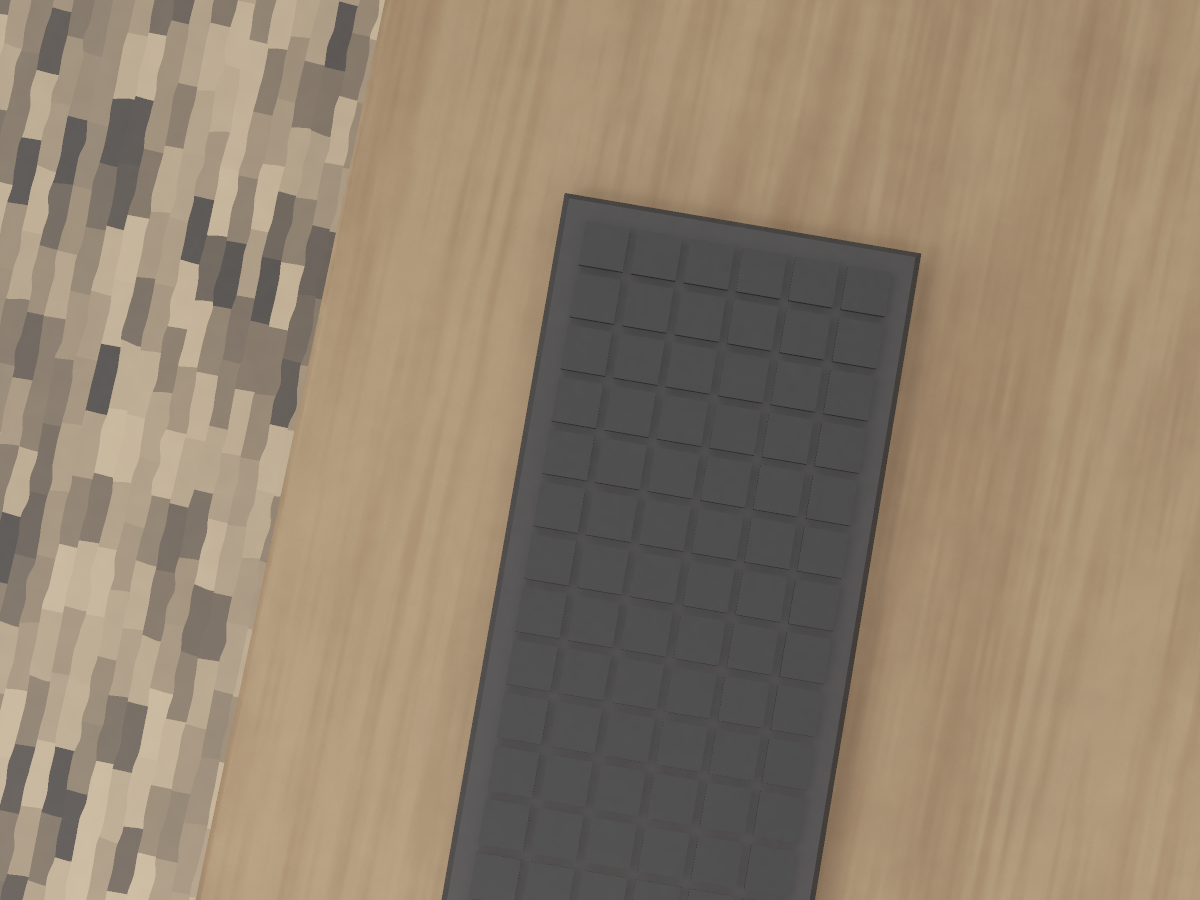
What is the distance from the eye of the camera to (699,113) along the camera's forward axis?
4.478 feet

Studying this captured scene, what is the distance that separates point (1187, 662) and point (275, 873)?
1.098 ft

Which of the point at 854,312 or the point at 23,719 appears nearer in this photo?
the point at 854,312

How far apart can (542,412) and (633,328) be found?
0.04 meters

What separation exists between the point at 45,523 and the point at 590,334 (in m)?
0.99

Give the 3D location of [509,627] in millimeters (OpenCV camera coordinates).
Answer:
(-32, 63, 1332)

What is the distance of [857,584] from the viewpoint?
1334 mm

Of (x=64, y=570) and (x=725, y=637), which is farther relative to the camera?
(x=64, y=570)

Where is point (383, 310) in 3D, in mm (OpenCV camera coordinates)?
(-78, -50, 1357)

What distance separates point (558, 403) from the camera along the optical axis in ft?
4.39

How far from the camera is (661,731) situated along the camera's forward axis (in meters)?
1.33

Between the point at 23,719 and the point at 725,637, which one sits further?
the point at 23,719

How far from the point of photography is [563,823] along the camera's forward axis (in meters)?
1.32

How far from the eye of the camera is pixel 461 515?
135.0 cm

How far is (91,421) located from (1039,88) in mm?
1025

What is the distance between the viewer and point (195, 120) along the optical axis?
7.513 ft

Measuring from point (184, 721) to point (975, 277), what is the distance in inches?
39.37

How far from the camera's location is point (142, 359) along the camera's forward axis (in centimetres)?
227.5

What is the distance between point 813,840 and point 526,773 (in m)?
0.10

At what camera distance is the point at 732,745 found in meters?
1.32

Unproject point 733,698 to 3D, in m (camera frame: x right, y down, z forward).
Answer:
(0.047, 0.088, 1.327)
